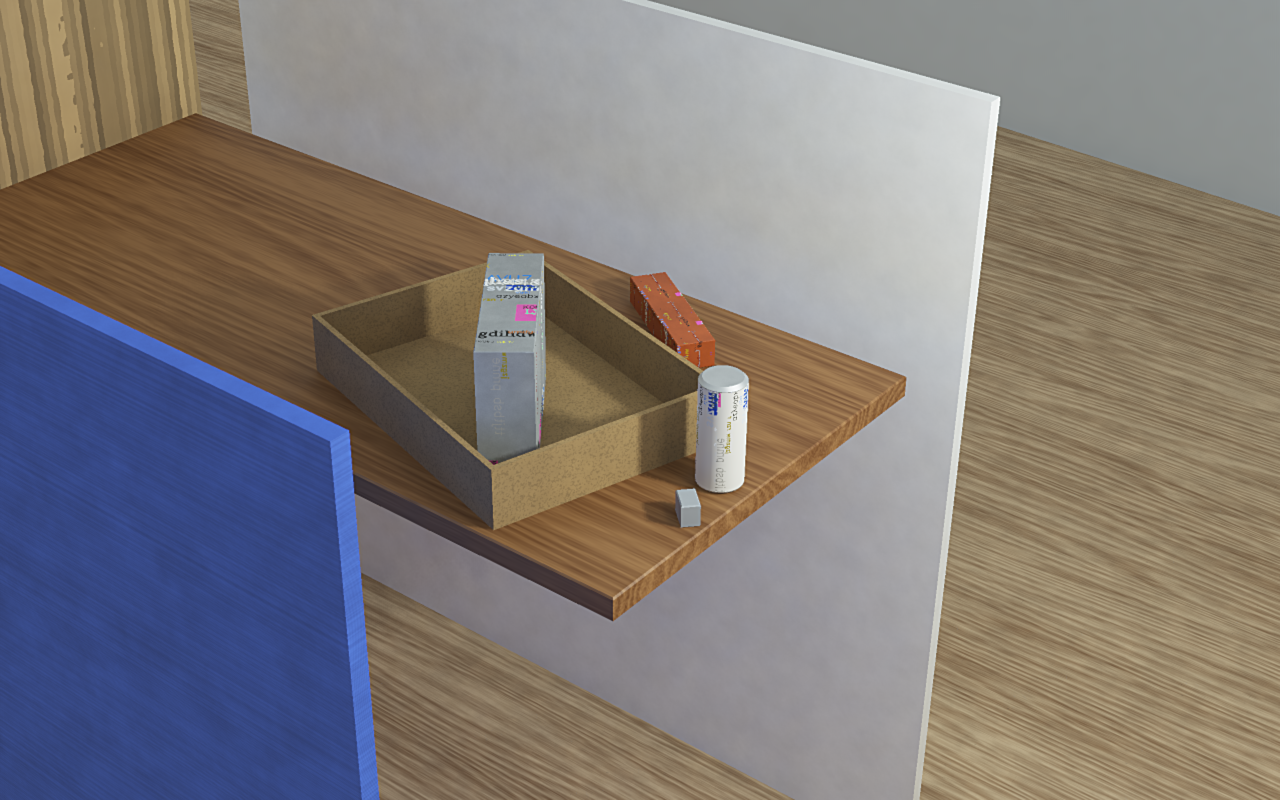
The range from the camera to the block at [687, 508] is 1.98 m.
When the spot at pixel [568, 370] and the spot at pixel [1054, 684] are compared by camera distance, the farther is the spot at pixel [1054, 684].
In the depth comparison of the can at [721, 429] and the spot at pixel [456, 133], the closer one is the can at [721, 429].
The camera is separated from the box at [510, 357] by 1.98 m.
Between the block at [687, 508] and the can at [721, 429], the distance is 0.09 m.
